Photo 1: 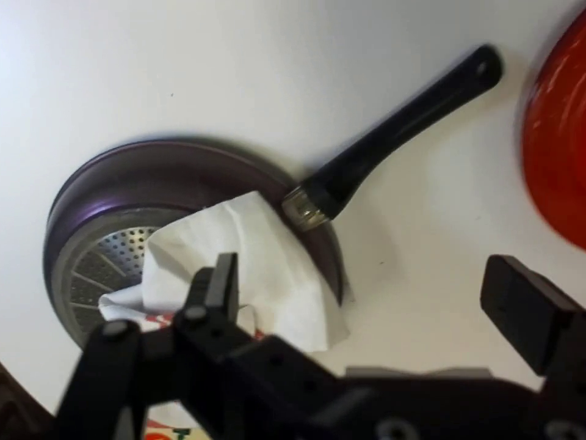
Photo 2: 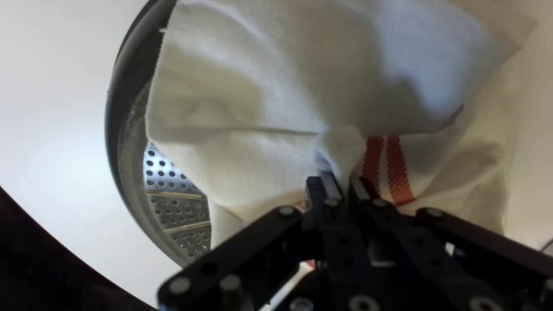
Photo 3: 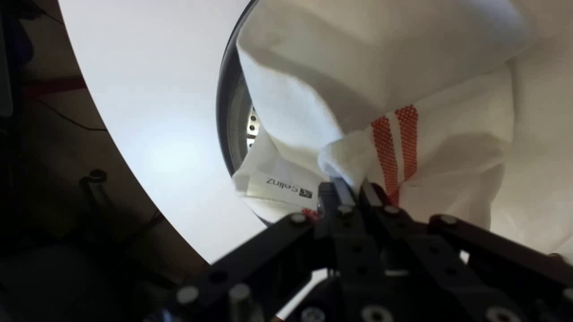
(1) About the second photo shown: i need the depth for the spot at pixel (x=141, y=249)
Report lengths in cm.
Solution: The spot at pixel (x=141, y=249) is at a depth of 36.2 cm.
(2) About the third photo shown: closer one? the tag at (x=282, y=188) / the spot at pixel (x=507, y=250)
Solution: Out of the tag at (x=282, y=188) and the spot at pixel (x=507, y=250), closest to the camera is the spot at pixel (x=507, y=250).
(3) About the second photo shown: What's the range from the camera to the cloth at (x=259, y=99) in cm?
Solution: The depth of the cloth at (x=259, y=99) is 16.9 cm.
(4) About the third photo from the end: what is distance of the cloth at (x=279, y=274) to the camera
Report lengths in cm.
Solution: Measured from the camera, the cloth at (x=279, y=274) is 35.5 cm away.
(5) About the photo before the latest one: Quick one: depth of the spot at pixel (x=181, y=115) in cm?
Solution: The spot at pixel (x=181, y=115) lies at roughly 17.5 cm from the camera.
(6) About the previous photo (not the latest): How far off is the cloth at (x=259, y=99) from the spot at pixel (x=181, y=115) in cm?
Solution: The direct distance between the spot at pixel (x=181, y=115) and the cloth at (x=259, y=99) works out to 4.4 cm.
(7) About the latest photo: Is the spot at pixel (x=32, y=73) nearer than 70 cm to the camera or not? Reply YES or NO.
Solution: NO
